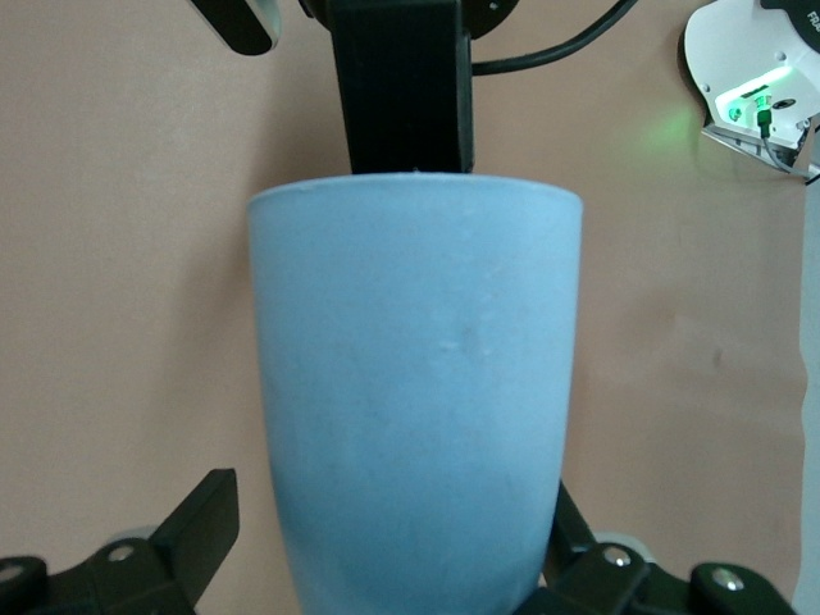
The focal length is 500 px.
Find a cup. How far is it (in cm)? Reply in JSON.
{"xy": [417, 294], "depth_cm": 9.1}
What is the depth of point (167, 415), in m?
0.35
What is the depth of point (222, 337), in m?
0.37
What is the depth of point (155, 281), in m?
0.36
